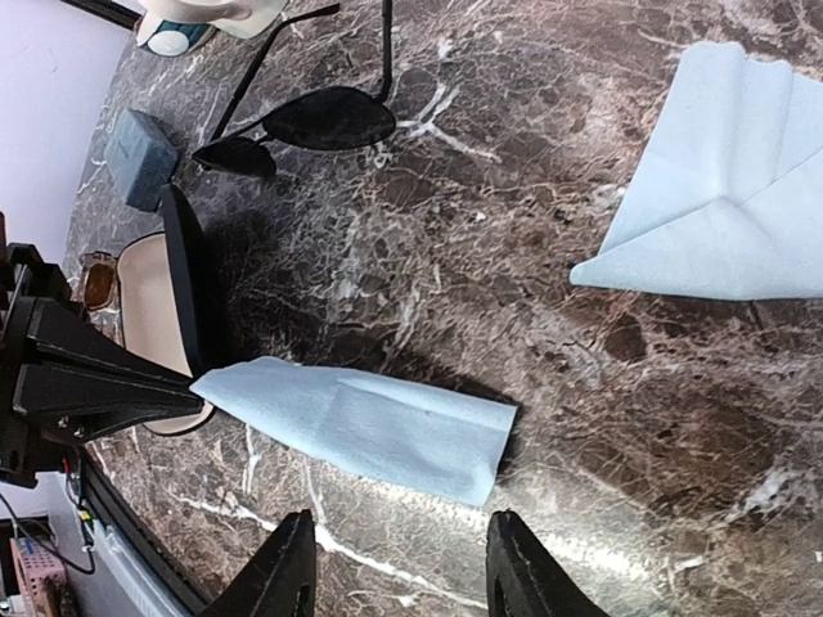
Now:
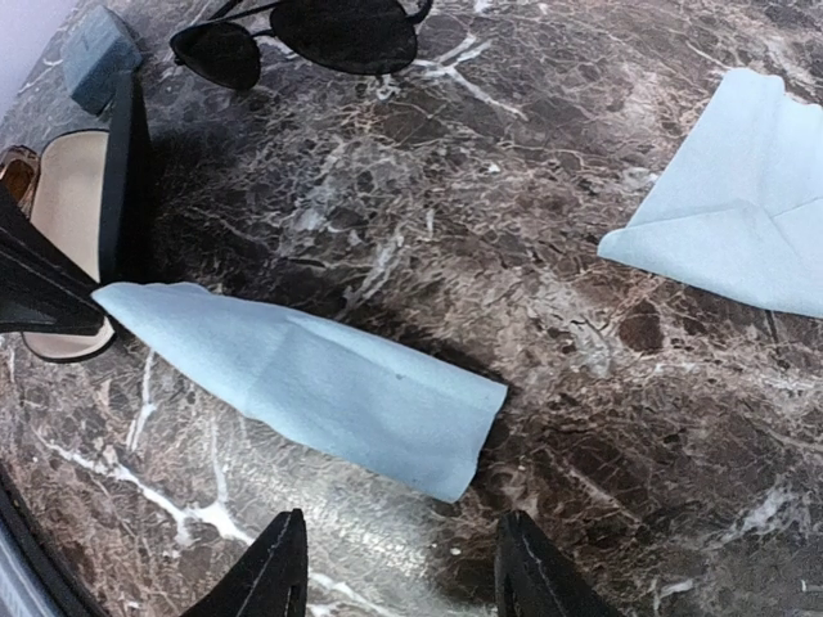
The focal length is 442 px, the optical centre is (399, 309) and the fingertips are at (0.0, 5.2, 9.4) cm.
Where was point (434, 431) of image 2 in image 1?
[456, 452]
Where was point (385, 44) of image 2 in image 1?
[370, 114]
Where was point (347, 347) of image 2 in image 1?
[385, 395]
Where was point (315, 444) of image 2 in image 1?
[365, 473]
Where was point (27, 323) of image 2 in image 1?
[146, 417]
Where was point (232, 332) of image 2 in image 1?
[295, 399]
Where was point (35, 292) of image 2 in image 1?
[147, 400]
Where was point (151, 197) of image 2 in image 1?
[218, 283]
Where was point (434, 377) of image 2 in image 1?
[454, 409]
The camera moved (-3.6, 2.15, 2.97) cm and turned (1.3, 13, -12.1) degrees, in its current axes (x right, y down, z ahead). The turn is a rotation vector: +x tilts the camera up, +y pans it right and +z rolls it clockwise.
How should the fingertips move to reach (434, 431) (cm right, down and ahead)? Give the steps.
Same point in image 1: (456, 452)
Lens distortion: small
Corrected for the turn = (456, 452) rotated by (-1.3, -13, 12.1) degrees = (323, 462)
Disparity in x = 323 - 434 = -111 px
Pixels from centre = 323 - 399 = -76 px
Depth = (focal length * move right - pixels from centre * move ahead) / disparity = (442 * (-3.6) - (-76) * 2.97) / (-111) = (-1591.2 - (-225.72)) / (-111) = -1365.48 / (-111) = 12.3 cm
Right of the camera = (x - centre x) * depth / focal length = (434 - 399) * 12.3 / 442 = 1.0 cm
Down from the camera = (y - centre y) * depth / focal length = (431 - 309) * 12.3 / 442 = 3.4 cm
From the fingertips = (right, down, depth) - fingertips = (1.0, 3.4, 12.3) - (0.0, 5.2, 9.4) = (1.0, -1.8, 2.9) cm
Is that point where the fingertips would close? no
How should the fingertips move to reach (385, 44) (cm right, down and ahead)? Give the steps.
Same point in image 1: (370, 114)
Lens distortion: significant, but it mostly cancels in the depth
Corrected for the turn = (370, 114) rotated by (-1.3, -13, 12.1) degrees = (310, 108)
Disparity in x = 310 - 385 = -75 px
Pixels from centre = 310 - 399 = -89 px
Depth = (focal length * move right - pixels from centre * move ahead) / disparity = (442 * (-3.6) - (-89) * 2.97) / (-75) = (-1591.2 - (-264.33)) / (-75) = -1326.87 / (-75) = 17.7 cm
Right of the camera ~ -0.6 cm
Down from the camera ~ -12.1 cm
From the fingertips = (right, down, depth) - fingertips = (-0.6, -12.1, 17.7) - (0.0, 5.2, 9.4) = (-0.6, -17.3, 8.3) cm
Is that point where the fingertips would close? no
